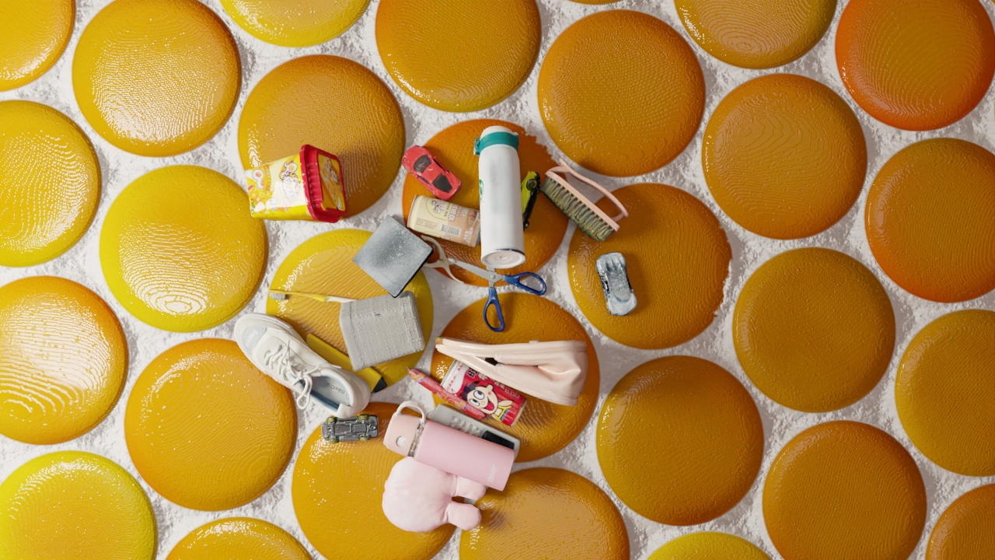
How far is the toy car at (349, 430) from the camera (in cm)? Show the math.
Opposite edges: (321, 430), (378, 426)
Real size parallel to the image plane ≈ 9.1 cm
Size in the image = √((378 − 321)² + (430 − 426)²) = 57 px
Focal length ≈ 710 px
Depth = focal length × real size / size in the image = 710 × 9.1 / 57 = 113.4 cm
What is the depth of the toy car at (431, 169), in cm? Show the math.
Opposite edges: (406, 150), (454, 194)
Real size parallel to the image plane ≈ 10.5 cm
Size in the image = √((454 − 406)² + (194 − 150)²) = 65 px
Depth = focal length × real size / size in the image = 710 × 10.5 / 65 = 114.7 cm
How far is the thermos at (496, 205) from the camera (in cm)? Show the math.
Opposite edges: (495, 125), (504, 269)
Real size parallel to the image plane ≈ 22.2 cm
Size in the image = √((504 − 495)² + (269 − 125)²) = 144 px
Depth = focal length × real size / size in the image = 710 × 22.2 / 144 = 109.5 cm
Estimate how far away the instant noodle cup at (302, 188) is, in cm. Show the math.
Opposite edges: (246, 182), (344, 182)
Real size parallel to the image plane ≈ 15.2 cm
Size in the image = 344 − 246 = 98 px
Depth = focal length × real size / size in the image = 710 × 15.2 / 98 = 110.1 cm
